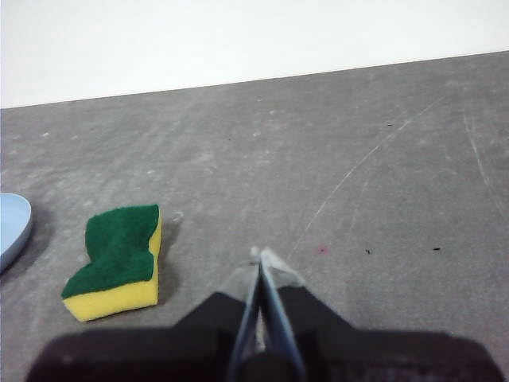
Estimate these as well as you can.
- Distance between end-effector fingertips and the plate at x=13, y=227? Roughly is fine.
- 37 centimeters
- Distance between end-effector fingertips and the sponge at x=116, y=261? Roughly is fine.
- 19 centimeters
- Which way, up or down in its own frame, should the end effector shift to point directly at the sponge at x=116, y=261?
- down
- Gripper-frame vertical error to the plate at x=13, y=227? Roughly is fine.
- 11 centimeters down
